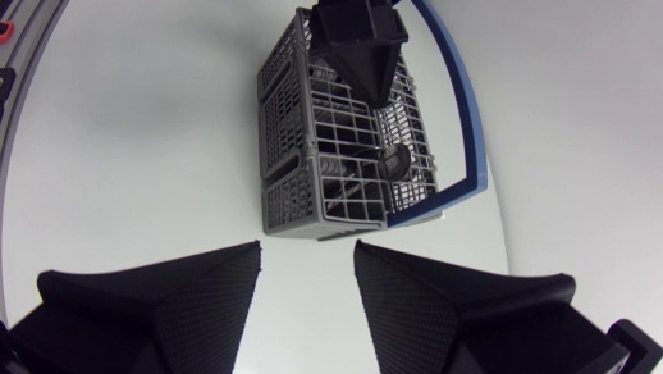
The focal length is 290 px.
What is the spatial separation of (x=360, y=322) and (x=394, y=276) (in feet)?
0.98

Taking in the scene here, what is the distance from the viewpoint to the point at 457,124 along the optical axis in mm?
607

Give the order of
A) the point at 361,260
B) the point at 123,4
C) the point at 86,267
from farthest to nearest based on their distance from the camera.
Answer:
the point at 123,4 > the point at 86,267 > the point at 361,260

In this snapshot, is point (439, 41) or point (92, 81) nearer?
point (439, 41)

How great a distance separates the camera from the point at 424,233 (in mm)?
443

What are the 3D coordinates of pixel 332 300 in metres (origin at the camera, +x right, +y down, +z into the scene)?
(0.002, 0.133, 0.325)

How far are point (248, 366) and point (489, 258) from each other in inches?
20.39

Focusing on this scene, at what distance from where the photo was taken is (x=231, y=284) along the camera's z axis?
81 mm

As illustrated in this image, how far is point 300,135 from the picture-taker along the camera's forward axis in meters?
0.24

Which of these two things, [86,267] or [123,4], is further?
[123,4]

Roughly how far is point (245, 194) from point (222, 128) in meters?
0.08

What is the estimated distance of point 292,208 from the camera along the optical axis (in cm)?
24.7

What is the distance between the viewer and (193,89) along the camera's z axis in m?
0.29

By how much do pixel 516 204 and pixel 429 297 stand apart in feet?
2.31

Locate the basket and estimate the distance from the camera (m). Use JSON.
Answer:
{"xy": [342, 149], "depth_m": 0.239}

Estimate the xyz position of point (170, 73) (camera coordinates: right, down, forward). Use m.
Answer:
(-0.185, -0.130, 0.281)

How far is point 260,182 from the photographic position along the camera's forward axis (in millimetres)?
314

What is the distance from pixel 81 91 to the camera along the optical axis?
215 millimetres
